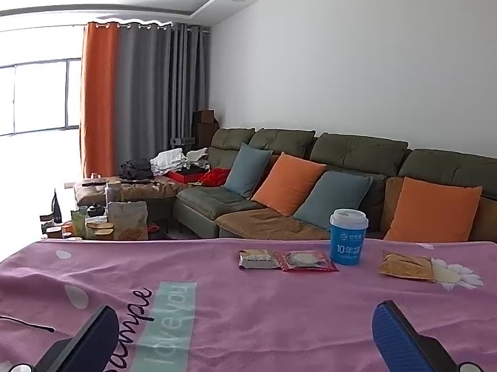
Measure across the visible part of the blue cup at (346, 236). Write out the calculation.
Real size ~ 5.4 cm
Edge pixels: (329, 236), (364, 238)
Apparent size = sqrt((364 - 329)**2 + (238 - 236)**2) = 35 px
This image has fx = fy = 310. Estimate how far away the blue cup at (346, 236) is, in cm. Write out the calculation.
Distance from the camera = focal length * real size / apparent size = 310 * 5.4 / 35 = 47.8 cm
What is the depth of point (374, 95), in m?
1.855
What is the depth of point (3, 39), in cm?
265.1
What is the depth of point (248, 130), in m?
2.867
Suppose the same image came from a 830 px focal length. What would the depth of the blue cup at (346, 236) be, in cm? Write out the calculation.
Distance from the camera = focal length * real size / apparent size = 830 * 5.4 / 35 = 128.1 cm
